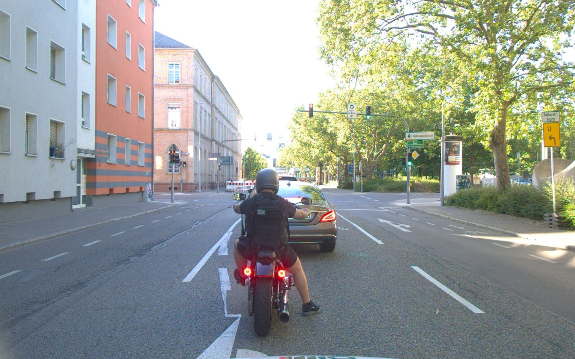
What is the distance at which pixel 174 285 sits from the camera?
695cm

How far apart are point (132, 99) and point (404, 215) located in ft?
52.7

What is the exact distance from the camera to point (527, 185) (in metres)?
20.5

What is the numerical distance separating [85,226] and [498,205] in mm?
15961

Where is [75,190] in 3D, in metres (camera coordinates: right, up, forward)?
(-8.77, -0.54, 19.57)

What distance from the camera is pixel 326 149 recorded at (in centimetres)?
7356

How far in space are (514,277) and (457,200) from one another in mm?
17883

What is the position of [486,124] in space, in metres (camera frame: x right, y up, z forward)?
(8.74, 2.23, 21.77)

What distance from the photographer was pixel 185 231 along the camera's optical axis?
1437cm

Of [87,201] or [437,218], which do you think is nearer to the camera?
[437,218]

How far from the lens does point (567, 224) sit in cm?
1476

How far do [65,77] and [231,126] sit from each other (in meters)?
61.1

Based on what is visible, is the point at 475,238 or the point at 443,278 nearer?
the point at 443,278

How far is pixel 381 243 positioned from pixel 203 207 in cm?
1623

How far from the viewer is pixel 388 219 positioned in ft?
60.4

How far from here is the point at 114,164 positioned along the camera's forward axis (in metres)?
24.0

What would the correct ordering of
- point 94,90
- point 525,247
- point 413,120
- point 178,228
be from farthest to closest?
point 413,120 → point 94,90 → point 178,228 → point 525,247

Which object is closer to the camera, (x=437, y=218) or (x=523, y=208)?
(x=523, y=208)

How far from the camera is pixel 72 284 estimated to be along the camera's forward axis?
23.9ft

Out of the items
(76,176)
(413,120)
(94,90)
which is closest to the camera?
(76,176)

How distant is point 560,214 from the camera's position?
14.8 m

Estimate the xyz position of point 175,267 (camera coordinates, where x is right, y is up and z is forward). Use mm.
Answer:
(-2034, -1517, 8426)

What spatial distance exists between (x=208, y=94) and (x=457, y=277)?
5319 centimetres
